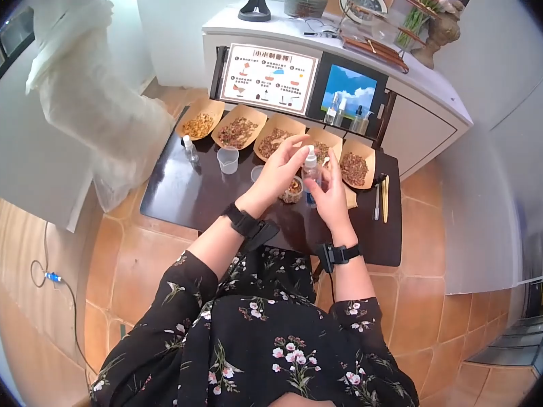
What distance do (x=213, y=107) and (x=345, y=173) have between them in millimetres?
476

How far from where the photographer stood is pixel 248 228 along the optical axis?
1.152ft

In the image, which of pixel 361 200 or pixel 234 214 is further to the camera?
pixel 361 200

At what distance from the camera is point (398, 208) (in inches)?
23.80

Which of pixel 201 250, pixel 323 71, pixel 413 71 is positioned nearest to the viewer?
pixel 201 250

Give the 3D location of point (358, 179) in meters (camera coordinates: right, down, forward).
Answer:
(0.273, -0.073, 0.609)

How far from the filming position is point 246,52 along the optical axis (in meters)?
0.570

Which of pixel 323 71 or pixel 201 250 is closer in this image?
pixel 201 250

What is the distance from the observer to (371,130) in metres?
0.666

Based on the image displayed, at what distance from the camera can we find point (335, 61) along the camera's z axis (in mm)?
559

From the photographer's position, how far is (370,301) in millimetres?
345

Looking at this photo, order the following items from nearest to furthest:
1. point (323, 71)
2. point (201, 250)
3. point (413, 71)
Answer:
point (201, 250), point (323, 71), point (413, 71)

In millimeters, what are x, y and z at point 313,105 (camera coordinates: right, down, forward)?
(146, -335, 651)

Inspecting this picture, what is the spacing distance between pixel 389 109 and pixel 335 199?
531mm

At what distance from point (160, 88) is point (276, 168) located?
74.48 inches

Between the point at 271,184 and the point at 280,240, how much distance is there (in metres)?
0.362

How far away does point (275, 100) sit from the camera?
25.65 inches

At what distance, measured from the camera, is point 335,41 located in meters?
0.592

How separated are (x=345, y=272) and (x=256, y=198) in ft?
0.716

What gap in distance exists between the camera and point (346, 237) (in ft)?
1.197

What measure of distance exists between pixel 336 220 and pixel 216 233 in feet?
0.693

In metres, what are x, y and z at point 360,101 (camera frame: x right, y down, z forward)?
(0.314, -0.357, 0.624)
